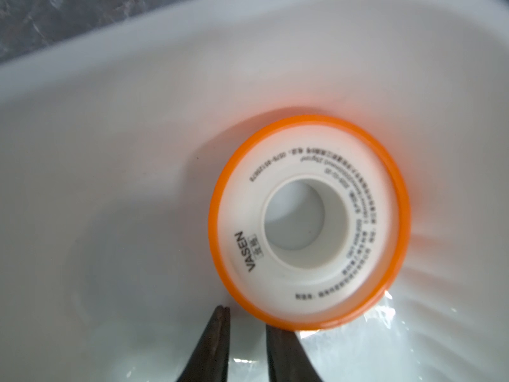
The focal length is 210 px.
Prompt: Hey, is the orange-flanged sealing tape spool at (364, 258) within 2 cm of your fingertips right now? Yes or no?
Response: No

